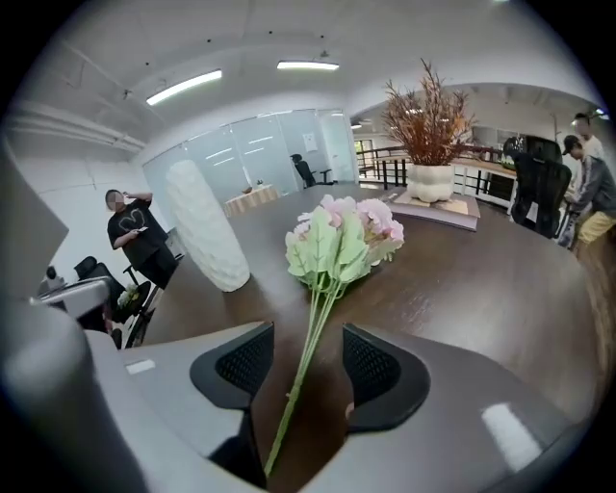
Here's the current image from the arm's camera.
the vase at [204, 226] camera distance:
16.1 centimeters
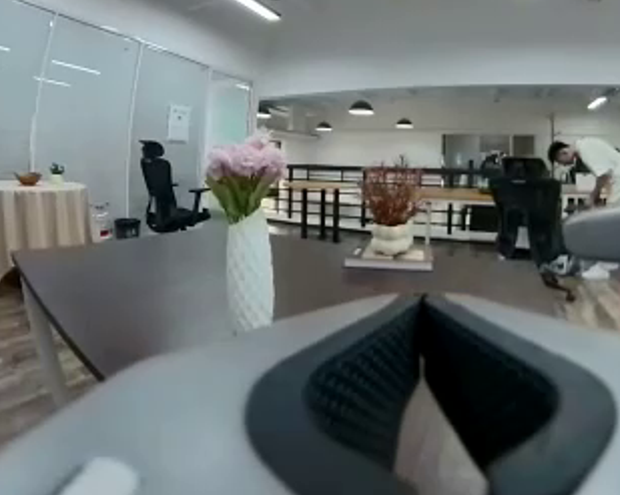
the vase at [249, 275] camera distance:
47.7 centimeters
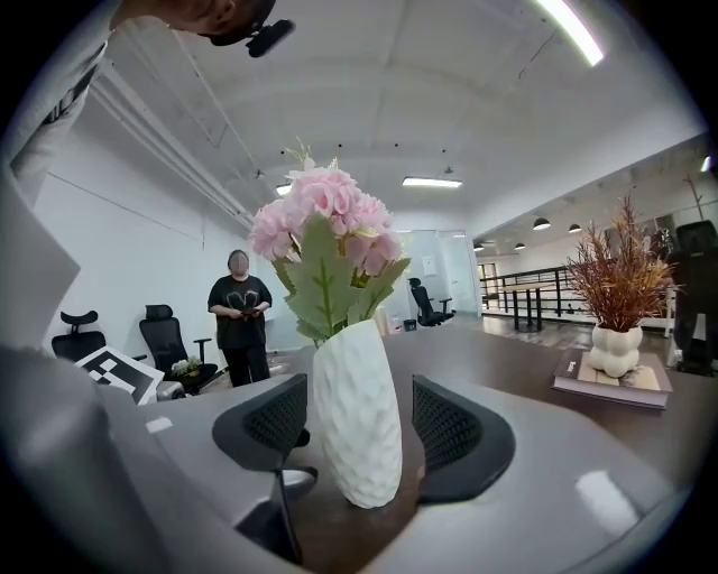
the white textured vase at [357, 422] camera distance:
10.1 centimeters
